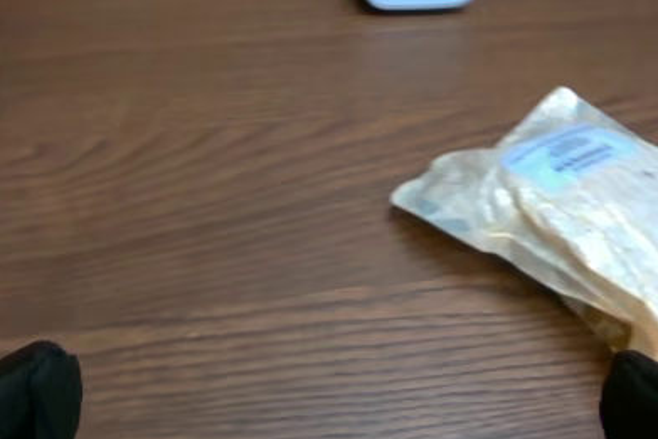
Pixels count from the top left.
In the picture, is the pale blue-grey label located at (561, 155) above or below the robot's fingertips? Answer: above
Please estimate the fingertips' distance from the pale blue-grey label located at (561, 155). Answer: roughly 19.8 cm
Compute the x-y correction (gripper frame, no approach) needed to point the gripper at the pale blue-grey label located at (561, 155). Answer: right by 10.6 cm; down by 3.0 cm
